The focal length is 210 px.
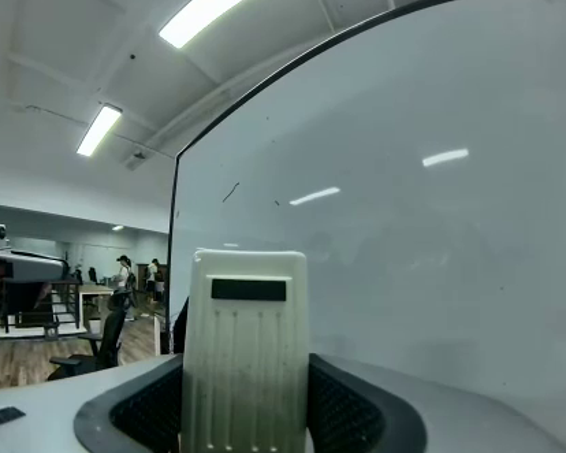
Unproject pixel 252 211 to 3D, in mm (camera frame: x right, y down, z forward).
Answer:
(-52, -27, 354)

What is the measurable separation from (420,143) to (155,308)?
21.126 feet

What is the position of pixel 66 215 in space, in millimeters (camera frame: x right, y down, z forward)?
(-4204, -383, 2745)

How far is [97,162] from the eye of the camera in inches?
126.93

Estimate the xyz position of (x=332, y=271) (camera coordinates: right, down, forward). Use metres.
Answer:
(0.061, 0.053, 0.247)

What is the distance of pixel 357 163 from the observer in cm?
25.2

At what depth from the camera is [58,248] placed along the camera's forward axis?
3327 millimetres

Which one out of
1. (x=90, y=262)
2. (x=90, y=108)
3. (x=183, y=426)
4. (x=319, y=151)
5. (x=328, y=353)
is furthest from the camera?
(x=90, y=262)

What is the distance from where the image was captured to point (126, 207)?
372.1 cm

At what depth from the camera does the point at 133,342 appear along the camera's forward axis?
8.598 ft

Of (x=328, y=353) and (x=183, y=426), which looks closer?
(x=183, y=426)

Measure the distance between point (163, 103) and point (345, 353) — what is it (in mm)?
3585

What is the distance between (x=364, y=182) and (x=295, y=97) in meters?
0.200

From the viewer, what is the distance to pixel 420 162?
20.7 centimetres

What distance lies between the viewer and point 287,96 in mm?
345

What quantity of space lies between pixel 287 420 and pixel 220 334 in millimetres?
49

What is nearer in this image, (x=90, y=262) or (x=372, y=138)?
(x=372, y=138)

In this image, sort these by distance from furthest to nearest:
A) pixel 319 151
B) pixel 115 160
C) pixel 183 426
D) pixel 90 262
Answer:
pixel 90 262, pixel 115 160, pixel 319 151, pixel 183 426

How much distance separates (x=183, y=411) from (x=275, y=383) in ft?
0.143

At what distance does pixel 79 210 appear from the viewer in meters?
2.963

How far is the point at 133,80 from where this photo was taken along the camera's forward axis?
2.064 m

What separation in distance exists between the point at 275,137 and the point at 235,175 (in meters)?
0.110

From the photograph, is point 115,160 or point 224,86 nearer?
point 224,86
